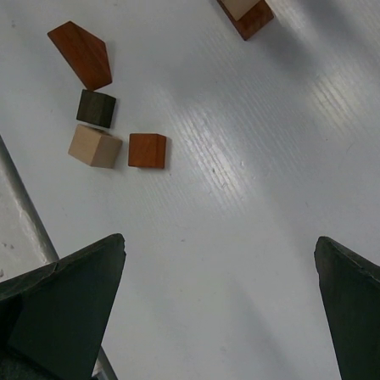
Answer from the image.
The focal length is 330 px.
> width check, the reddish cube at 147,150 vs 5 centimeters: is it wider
No
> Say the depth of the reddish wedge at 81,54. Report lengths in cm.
30.3 centimeters
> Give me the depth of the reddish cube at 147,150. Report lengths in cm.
29.1 centimeters
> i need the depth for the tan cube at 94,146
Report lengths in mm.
292 millimeters
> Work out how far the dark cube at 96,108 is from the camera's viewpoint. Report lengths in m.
0.310 meters
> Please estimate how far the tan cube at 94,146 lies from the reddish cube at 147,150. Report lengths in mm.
48 millimeters
